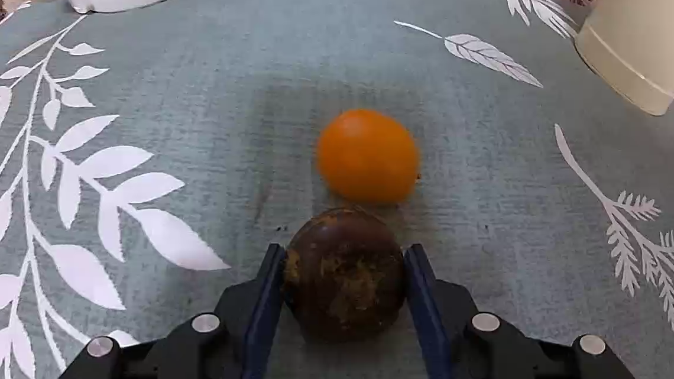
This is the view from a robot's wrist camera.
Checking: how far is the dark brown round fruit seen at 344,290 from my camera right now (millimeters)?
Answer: roughly 103 millimeters
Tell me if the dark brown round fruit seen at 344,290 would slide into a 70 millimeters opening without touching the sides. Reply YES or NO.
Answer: YES
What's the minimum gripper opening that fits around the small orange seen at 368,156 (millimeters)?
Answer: roughly 39 millimeters
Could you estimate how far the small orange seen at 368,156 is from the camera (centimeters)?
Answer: roughly 13.3 centimeters
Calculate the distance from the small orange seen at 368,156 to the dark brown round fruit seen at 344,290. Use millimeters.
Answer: roughly 50 millimeters
